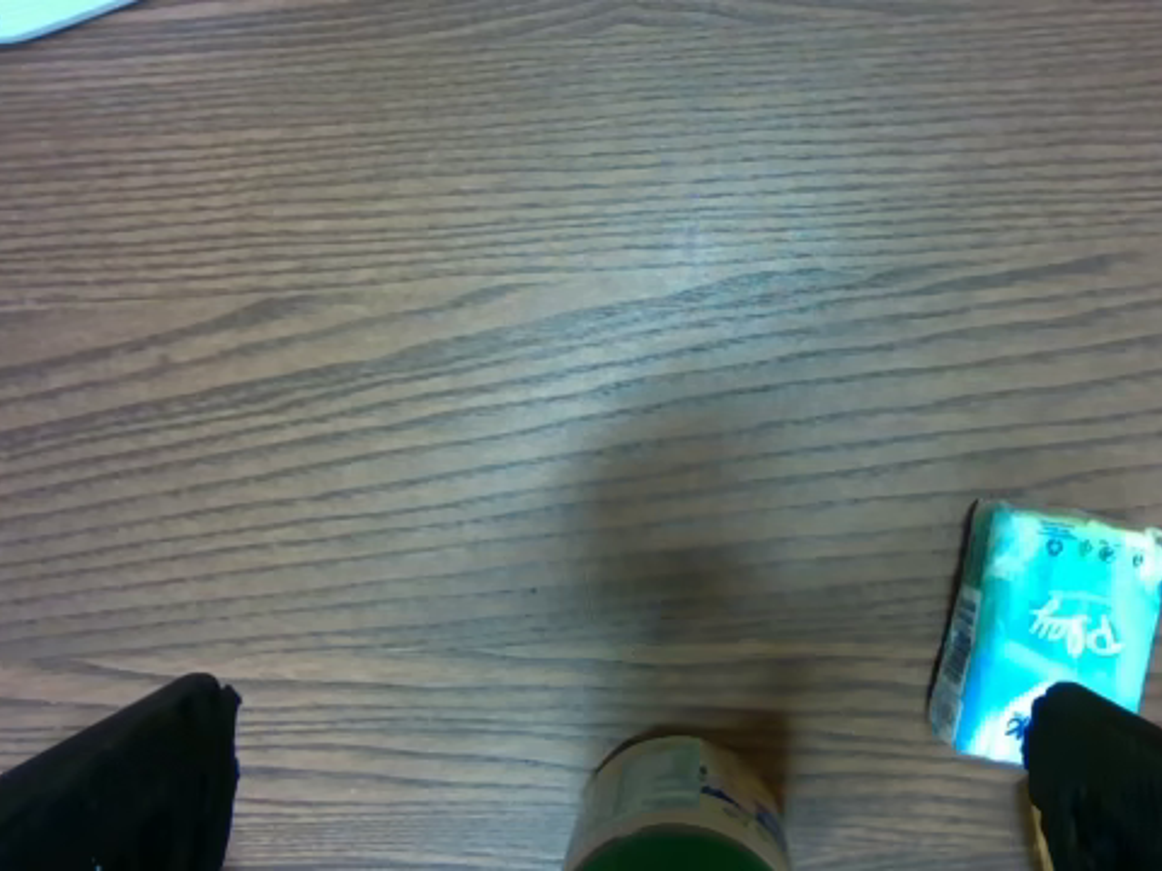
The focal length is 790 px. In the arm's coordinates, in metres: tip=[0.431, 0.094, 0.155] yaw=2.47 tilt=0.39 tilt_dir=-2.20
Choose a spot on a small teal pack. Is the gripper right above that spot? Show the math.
Small teal pack: pixel (1049, 630)
Where the gripper would land: (665, 520)
Gap right in the picture ≈ 0.109 m
Gap up in the picture ≈ -0.027 m
Picture right, in the arm's axes = (cos(yaw), sin(yaw)) = (cos(2.47), sin(2.47)) = (-0.783, 0.622)
Picture up, in the arm's axes = (-sin(yaw), cos(yaw)) = (-0.622, -0.783)
Move = gap right × picture right + gap up × picture up = 0.109 × (-0.783, 0.622) + (-0.027) × (-0.622, -0.783) = (-0.069, 0.089) m
Target = tip + move = (0.431, 0.094) + (-0.069, 0.089) = (0.362, 0.183) m
Distance to move = √((-0.069)² + 0.089²) = 0.113 m
Lined up (within 0.02 m)? 0.113 ≥ 0.02, so no
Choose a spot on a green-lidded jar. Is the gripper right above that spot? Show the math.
Green-lidded jar: pixel (683, 818)
Where the gripper would land: (665, 520)
Gap right in the picture ≈ 0.005 m
Gap up in the picture ≈ -0.065 m
Picture right, in the arm's axes = (cos(yaw), sin(yaw)) = (cos(2.47), sin(2.47)) = (-0.783, 0.622)
Picture up, in the arm's axes = (-sin(yaw), cos(yaw)) = (-0.622, -0.783)
Move = gap right × picture right + gap up × picture up = 0.005 × (-0.783, 0.622) + (-0.065) × (-0.622, -0.783) = (0.037, 0.054) m
Target = tip + move = (0.431, 0.094) + (0.037, 0.054) = (0.468, 0.148) m
Distance to move = √(0.037² + 0.054²) = 0.065 m
Lined up (within 0.02 m)? 0.065 ≥ 0.02, so no
